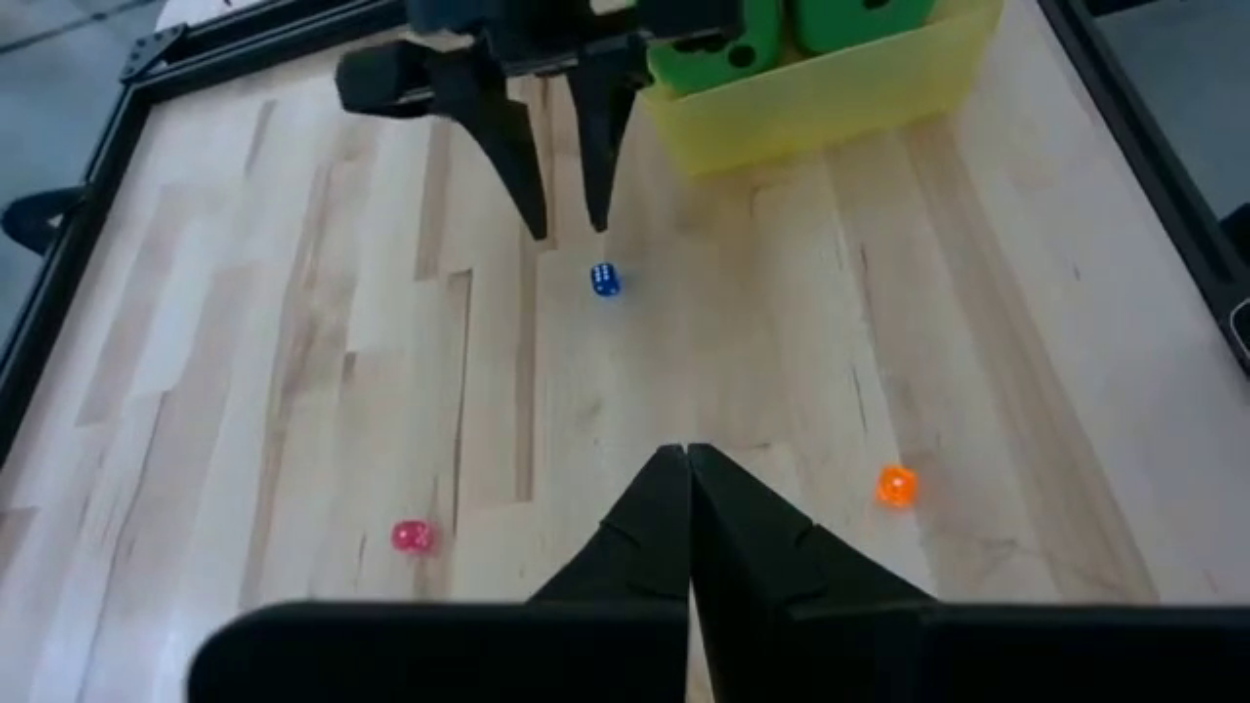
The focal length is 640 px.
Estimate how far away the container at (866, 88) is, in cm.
32.4
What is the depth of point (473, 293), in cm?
39.3
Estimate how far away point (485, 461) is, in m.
0.34
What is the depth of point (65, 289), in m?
0.51
